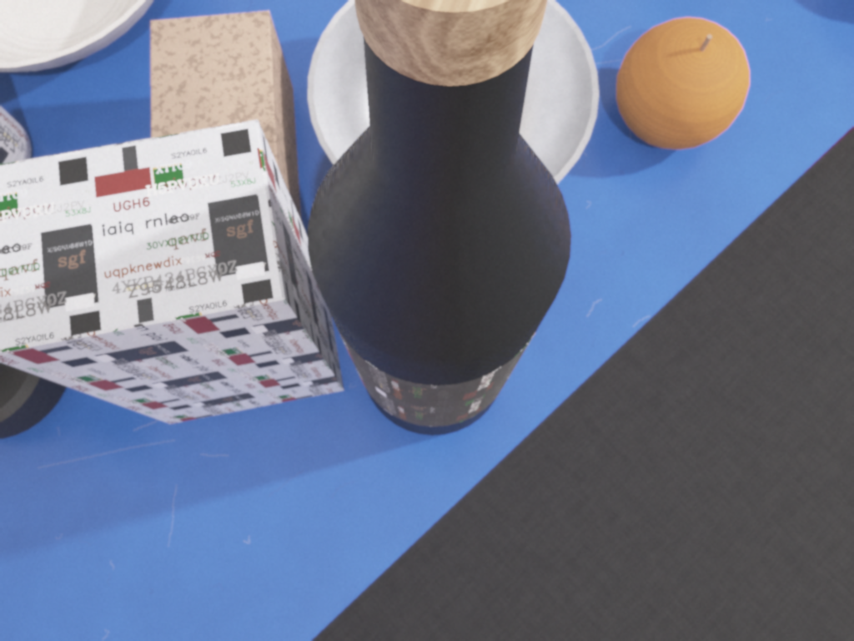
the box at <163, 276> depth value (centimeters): 22.6
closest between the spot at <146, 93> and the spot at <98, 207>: spot at <98, 207>
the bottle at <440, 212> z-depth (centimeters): 15.7
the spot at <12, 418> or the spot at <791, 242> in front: spot at <12, 418>
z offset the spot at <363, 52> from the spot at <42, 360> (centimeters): 16.9
